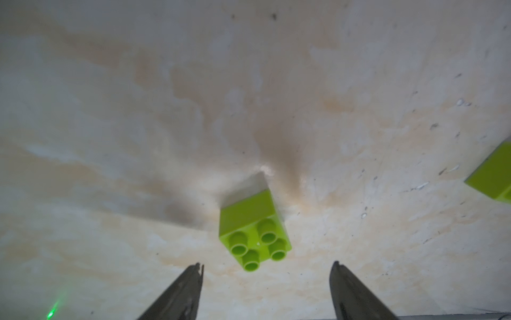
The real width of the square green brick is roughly 3.1 centimeters.
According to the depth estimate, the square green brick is 9.2 centimeters from the camera.
